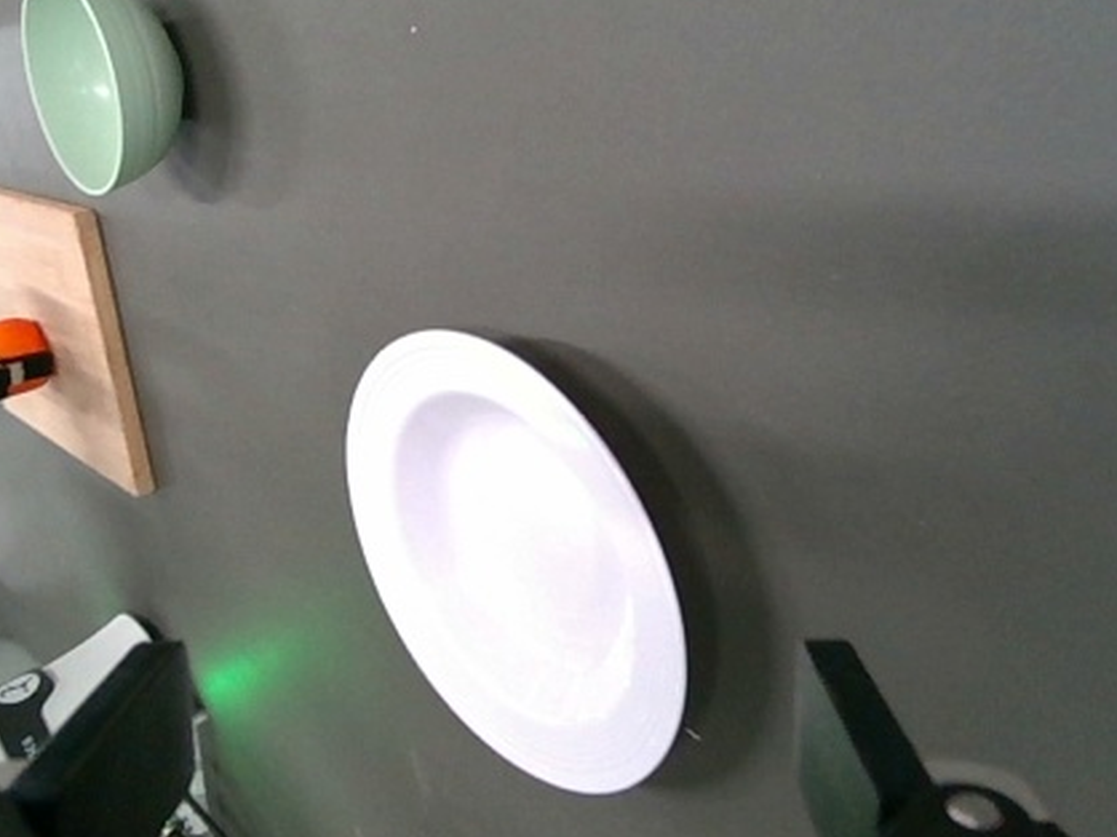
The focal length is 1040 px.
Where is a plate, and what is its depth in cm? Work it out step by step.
Position in the image: (511, 560)
Opposite edges: (404, 337), (628, 786)
Apparent span = sqrt((628 - 404)**2 + (786 - 337)**2) = 502 px
Actual span ~ 21.6 cm
Distance = focal length * actual span / apparent span = 1040 * 21.6 / 502 = 44.7 cm
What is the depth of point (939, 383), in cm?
32.4
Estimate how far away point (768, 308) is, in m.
0.362
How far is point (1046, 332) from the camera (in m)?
0.297
